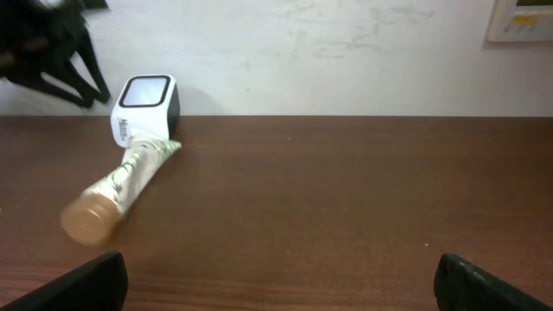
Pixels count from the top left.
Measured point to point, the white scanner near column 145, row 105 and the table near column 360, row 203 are 363 millimetres apart.
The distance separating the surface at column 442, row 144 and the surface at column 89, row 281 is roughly 546 millimetres.
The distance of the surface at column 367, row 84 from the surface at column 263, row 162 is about 264 millimetres.
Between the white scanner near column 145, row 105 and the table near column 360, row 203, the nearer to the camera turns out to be the table.
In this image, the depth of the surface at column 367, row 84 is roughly 592 millimetres.
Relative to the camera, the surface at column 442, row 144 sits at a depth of 517 millimetres.
